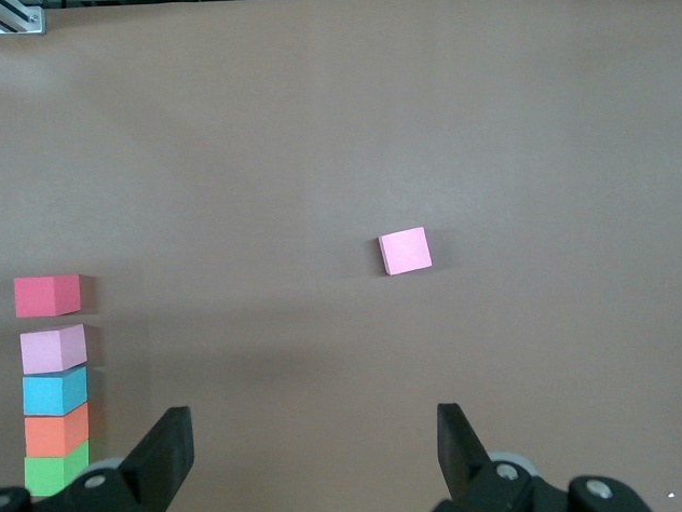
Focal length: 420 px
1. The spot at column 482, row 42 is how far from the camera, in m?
0.653 metres
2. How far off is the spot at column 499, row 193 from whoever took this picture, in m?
0.659 metres
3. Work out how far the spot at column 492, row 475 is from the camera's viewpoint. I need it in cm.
10.3 centimetres
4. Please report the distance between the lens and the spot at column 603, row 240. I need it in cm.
65.7 centimetres
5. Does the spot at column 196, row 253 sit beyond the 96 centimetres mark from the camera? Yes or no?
no
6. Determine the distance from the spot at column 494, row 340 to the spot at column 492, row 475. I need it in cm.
60.7 centimetres
